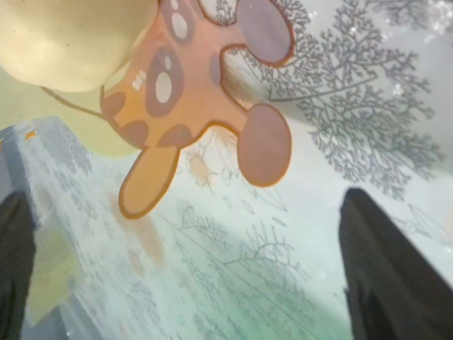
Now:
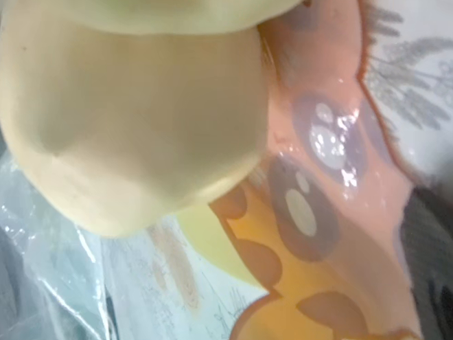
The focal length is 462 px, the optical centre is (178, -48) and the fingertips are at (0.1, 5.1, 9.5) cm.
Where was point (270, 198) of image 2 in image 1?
[145, 90]
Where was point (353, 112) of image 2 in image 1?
out of view
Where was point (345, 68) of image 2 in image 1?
out of view
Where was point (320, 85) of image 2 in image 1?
out of view
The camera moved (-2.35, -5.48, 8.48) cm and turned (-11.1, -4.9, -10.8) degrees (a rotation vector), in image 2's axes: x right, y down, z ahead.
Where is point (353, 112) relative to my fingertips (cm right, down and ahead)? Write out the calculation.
Match in image 1: out of view, so can't triangulate
Depth by eye: about 11.6 cm
Right of the camera: about 4.4 cm
Down from the camera: about 3.8 cm
From the fingertips = (right, down, depth) - fingertips = (4.4, 3.8, 11.6) - (0.1, 5.1, 9.5) = (4.3, -1.3, 2.1) cm
Between the fingers? no
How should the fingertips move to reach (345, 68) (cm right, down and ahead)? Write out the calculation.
Match in image 1: out of view, so can't triangulate
Depth by eye: about 11.5 cm
Right of the camera: about 4.1 cm
Down from the camera: about 2.7 cm
From the fingertips = (right, down, depth) - fingertips = (4.1, 2.7, 11.5) - (0.1, 5.1, 9.5) = (4.0, -2.4, 2.0) cm
Between the fingers? no
